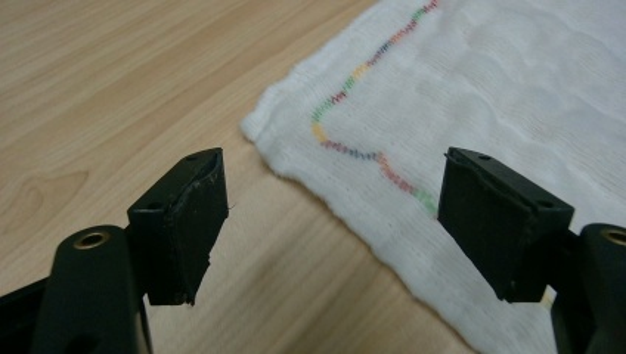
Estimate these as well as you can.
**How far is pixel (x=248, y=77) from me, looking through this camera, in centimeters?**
17.2cm.

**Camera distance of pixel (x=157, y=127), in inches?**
6.2in.

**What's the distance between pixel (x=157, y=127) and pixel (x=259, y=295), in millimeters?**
96mm.

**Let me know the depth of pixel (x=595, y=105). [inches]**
6.3in.

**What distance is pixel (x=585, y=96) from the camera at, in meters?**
0.162m.

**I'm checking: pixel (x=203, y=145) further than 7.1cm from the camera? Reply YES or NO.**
YES.

